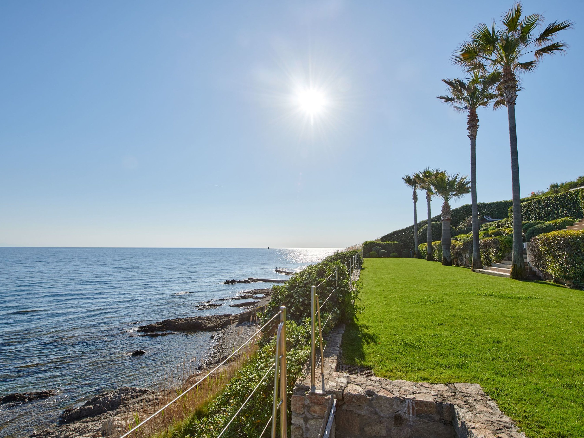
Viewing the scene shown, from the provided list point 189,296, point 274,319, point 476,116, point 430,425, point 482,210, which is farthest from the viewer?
point 482,210

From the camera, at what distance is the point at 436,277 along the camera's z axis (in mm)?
13397

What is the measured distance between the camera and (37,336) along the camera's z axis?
43.9 ft

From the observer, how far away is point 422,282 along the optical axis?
1219 cm

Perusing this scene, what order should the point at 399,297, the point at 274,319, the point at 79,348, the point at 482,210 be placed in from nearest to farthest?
the point at 274,319 → the point at 399,297 → the point at 79,348 → the point at 482,210

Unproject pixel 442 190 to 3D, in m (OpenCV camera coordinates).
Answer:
(11.71, -2.20, 23.43)

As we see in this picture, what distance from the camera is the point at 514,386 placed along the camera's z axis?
393cm

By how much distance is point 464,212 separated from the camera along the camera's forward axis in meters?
32.0

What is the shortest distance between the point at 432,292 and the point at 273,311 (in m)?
5.74

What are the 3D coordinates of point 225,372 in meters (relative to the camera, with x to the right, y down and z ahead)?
(-1.58, 3.63, 6.93)

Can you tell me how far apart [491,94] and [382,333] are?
54.8 ft

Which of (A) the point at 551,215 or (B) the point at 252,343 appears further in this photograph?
(A) the point at 551,215

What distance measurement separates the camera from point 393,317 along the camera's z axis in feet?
23.8

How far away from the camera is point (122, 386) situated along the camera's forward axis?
8428 millimetres

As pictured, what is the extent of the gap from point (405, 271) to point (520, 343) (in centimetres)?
1126

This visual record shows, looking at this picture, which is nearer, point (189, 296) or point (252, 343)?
point (252, 343)

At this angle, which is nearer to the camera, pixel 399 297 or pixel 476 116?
pixel 399 297

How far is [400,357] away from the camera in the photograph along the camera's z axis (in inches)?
197

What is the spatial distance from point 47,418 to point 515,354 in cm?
1021

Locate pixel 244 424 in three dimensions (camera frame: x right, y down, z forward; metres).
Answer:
(-0.61, 2.64, 3.78)

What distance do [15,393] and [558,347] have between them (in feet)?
42.6

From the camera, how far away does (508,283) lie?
11.3 m

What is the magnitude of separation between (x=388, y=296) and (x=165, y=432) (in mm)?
7275
